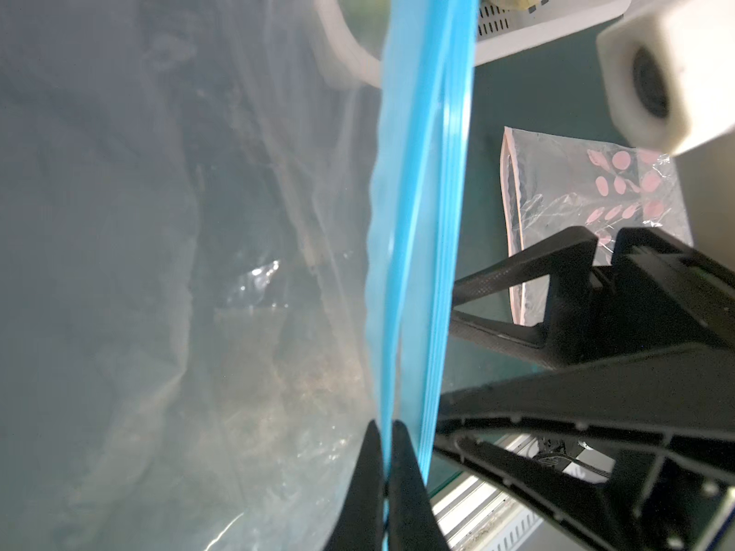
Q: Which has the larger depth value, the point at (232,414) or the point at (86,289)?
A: the point at (232,414)
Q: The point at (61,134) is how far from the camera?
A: 20 centimetres
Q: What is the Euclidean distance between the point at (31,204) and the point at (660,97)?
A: 30 centimetres
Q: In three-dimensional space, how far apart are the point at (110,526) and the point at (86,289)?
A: 15 centimetres
